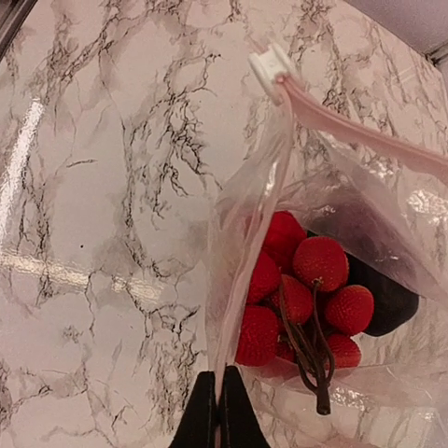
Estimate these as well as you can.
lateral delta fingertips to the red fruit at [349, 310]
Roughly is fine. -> Right: 10 centimetres
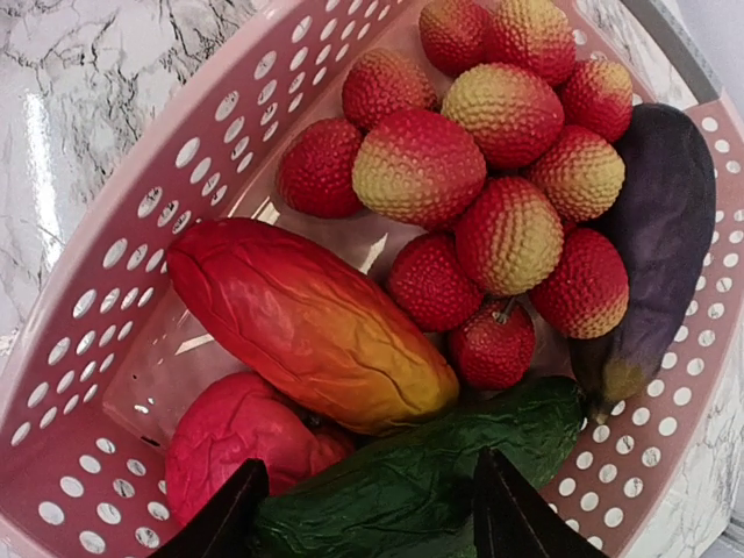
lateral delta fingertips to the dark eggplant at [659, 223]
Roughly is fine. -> Right: 12 centimetres
